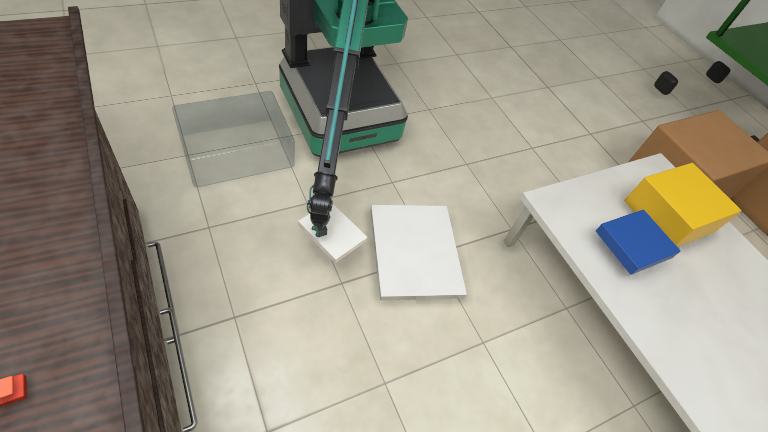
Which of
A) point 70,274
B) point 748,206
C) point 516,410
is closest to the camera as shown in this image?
point 70,274

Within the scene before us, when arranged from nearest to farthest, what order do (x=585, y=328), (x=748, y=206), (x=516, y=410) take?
(x=516, y=410)
(x=585, y=328)
(x=748, y=206)

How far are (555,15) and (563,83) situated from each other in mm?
826

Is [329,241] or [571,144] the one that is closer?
[329,241]

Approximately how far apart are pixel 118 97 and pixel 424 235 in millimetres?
1621

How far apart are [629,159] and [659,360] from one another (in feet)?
4.62

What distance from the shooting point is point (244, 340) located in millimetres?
1674

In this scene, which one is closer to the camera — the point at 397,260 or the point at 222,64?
the point at 397,260

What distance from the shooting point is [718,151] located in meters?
2.17

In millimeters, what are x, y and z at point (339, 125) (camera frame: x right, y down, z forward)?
(-157, -319, 1660)

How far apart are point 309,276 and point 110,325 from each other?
3.491 ft

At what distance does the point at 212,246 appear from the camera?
187.8 centimetres

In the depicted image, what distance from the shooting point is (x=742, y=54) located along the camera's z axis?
249.2 cm

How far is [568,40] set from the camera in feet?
10.70

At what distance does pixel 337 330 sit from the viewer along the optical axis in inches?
68.88

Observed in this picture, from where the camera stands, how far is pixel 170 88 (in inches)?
93.44

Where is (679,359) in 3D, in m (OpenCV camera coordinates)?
(0.963, 0.468, 1.535)

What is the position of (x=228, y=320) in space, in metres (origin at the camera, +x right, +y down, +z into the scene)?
(-0.564, 0.379, 1.708)

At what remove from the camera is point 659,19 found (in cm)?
363.9

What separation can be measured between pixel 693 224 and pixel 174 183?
80.93 inches

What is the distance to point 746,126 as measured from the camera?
2.97m

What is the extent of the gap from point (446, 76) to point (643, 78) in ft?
4.56

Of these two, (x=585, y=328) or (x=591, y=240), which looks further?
(x=585, y=328)
